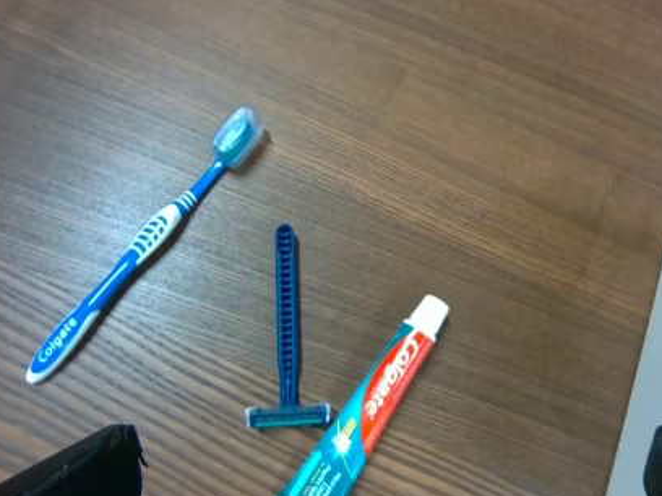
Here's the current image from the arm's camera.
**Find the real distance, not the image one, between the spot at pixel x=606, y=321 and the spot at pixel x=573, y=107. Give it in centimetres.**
15.4 cm

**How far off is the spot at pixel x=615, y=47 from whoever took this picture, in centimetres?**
37.8 cm

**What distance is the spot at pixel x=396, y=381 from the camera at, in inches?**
11.1 in

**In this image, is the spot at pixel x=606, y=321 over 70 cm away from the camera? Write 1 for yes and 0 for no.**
0

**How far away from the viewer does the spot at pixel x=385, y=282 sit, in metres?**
0.317 m

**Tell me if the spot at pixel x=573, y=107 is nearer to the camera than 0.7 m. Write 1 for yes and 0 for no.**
1

